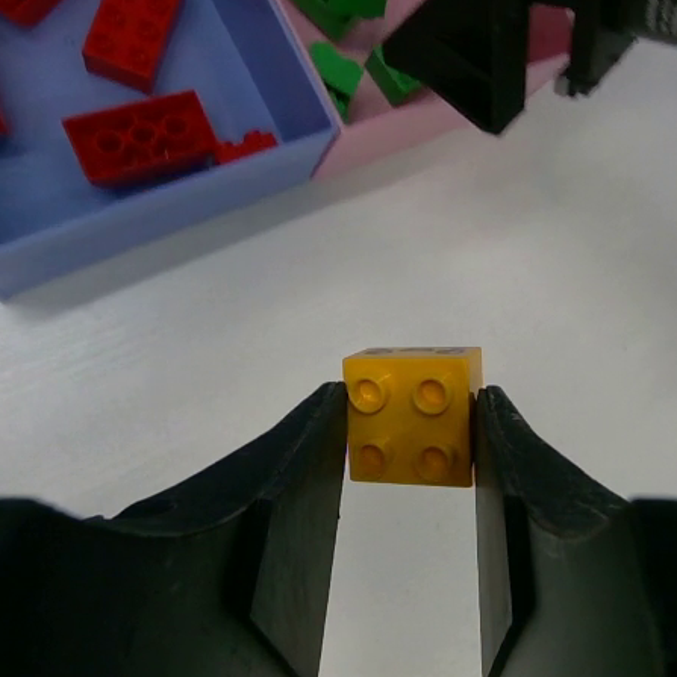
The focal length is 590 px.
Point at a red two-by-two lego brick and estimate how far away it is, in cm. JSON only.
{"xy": [127, 38], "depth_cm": 29.0}
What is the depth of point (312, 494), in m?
0.10
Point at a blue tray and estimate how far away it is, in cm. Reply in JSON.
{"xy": [64, 232], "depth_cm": 22.9}
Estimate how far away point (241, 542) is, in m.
0.07
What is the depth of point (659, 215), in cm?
44.9
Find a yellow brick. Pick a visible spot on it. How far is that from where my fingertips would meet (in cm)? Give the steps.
Where the fingertips would meet: at (405, 399), depth ≈ 14.9 cm
Yellow brick: at (411, 394), depth ≈ 13.9 cm
Forward = object depth - fingertip depth = 13.9 - 14.9 = -1.0 cm
Right of the fingertips ≈ 0.2 cm
Down from the fingertips ≈ -0.2 cm
Straight-line distance = √(forward² + right² + down²) = √((-1.0)² + 0.2² + (-0.2)²) = 1.0 cm
